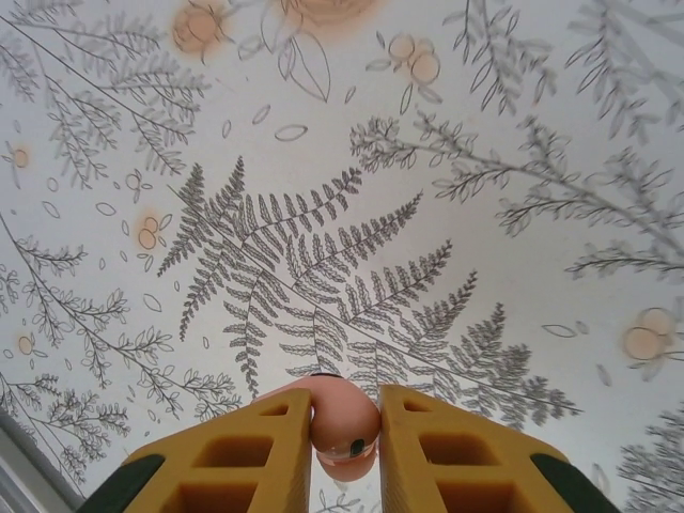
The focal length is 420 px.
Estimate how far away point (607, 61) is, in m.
0.12
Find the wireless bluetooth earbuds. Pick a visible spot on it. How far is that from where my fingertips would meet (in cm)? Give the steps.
Where the fingertips would meet: at (345, 409), depth ≈ 9.4 cm
Wireless bluetooth earbuds: at (344, 433), depth ≈ 8.4 cm
Ahead = object depth - fingertip depth = 8.4 - 9.4 = -1.0 cm
Right of the fingertips ≈ 0.0 cm
Down from the fingertips ≈ 0.1 cm
Straight-line distance = √(ahead² + right² + down²) = √((-1.0)² + 0.0² + 0.1²) = 1.0 cm
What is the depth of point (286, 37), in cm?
14.7
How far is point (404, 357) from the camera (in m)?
0.14
